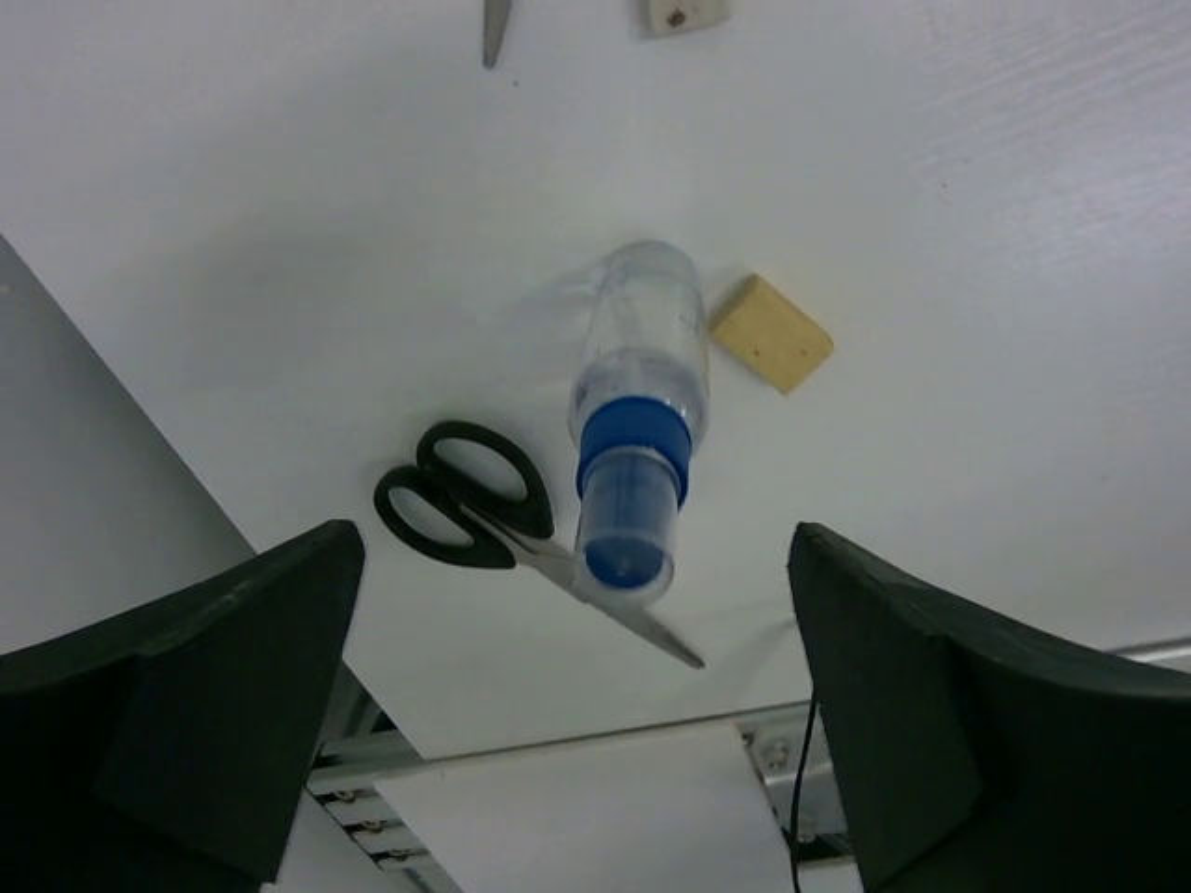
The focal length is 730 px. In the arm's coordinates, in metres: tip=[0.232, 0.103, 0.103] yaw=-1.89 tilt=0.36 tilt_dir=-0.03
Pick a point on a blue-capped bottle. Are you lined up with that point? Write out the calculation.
Blue-capped bottle: at (639, 399)
Going straight down, the gripper lands at: (616, 344)
Error right in the picture ≈ 0.012 m
Error up in the picture ≈ 0.026 m, ignoring height (the point only appears below the landing spot because of the viewpoint)
Picture right, in the arm's axes = (cos(yaw), sin(yaw)) = (cos(-1.89), sin(-1.89)) = (-0.314, -0.949)
Picture up, in the arm's axes = (-sin(yaw), cos(yaw)) = (0.949, -0.314)
Move = error right × picture right + error up × picture up = 0.012 × (-0.314, -0.949) + 0.026 × (0.949, -0.314) = (0.021, -0.020) m
Goal = tip + move = (0.232, 0.103) + (0.021, -0.020) = (0.253, 0.083) m
Distance to move = √(0.021² + (-0.020)²) = 0.029 m
Lined up (within 0.02 m)? 0.029 ≥ 0.02, so no
